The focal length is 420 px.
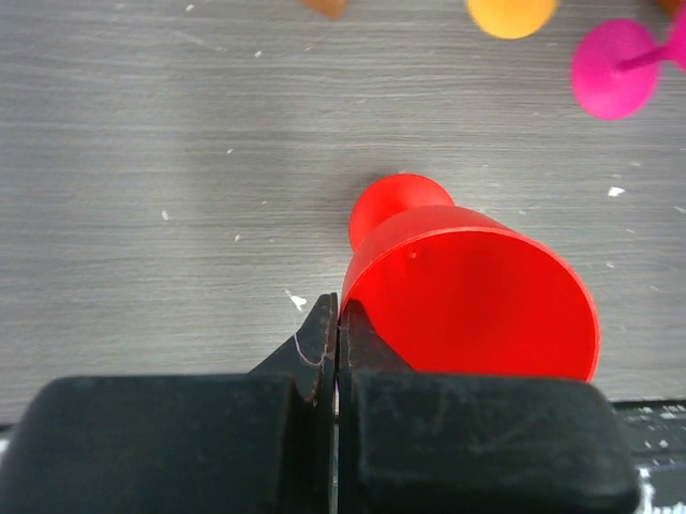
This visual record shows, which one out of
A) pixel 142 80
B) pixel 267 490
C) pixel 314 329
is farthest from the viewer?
pixel 142 80

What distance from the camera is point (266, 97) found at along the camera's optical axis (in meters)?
0.31

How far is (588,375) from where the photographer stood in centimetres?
12.5

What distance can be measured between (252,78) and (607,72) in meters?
0.28

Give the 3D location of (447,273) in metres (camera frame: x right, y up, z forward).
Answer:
(0.045, -0.006, 0.181)

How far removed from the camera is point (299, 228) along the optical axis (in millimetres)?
329

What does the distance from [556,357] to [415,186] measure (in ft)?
0.52

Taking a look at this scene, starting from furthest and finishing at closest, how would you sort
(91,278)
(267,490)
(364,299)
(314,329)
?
(91,278) > (364,299) > (314,329) > (267,490)

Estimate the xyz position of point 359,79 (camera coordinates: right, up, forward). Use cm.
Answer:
(1.2, 13.5, 31.4)

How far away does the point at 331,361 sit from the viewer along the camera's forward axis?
8.9 centimetres

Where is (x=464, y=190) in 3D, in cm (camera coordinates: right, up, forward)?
(9.7, 5.5, 33.6)

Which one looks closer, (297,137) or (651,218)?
(297,137)

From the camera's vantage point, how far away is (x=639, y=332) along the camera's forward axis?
37.3cm

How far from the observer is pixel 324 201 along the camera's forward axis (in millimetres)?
327

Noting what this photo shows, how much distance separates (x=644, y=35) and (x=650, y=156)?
94 mm

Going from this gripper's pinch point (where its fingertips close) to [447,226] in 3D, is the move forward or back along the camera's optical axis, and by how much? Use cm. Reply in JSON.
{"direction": "back", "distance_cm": 3.4}

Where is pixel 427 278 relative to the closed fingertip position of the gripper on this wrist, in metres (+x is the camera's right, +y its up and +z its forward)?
(0.039, 0.008, 0.035)

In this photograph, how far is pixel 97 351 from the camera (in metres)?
0.33

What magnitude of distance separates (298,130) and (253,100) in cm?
3.9

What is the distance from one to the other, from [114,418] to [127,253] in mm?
325

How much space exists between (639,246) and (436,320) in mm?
284

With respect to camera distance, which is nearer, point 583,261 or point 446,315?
point 446,315

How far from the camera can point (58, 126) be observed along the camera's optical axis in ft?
0.99

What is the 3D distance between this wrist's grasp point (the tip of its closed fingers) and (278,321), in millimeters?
201

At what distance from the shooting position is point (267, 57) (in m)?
0.30

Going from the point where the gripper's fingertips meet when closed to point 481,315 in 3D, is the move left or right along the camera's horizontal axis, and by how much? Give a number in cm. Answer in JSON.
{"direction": "right", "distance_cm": 5.8}
